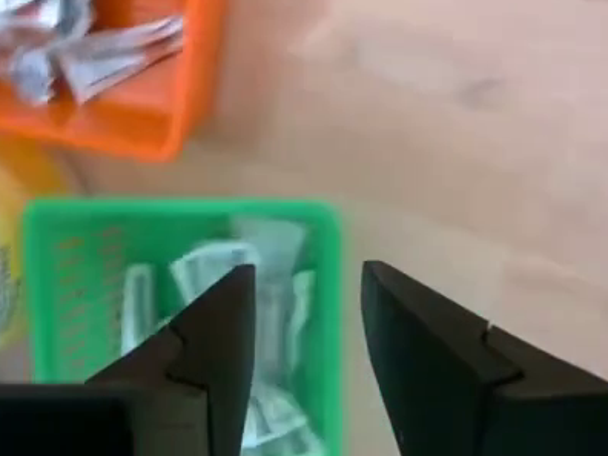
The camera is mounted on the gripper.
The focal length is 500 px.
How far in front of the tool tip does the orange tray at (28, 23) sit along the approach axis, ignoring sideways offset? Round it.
12 cm

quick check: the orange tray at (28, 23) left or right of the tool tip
left

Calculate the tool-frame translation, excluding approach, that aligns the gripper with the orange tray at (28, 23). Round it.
11 cm to the left; 5 cm up

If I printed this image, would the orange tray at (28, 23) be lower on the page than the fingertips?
no

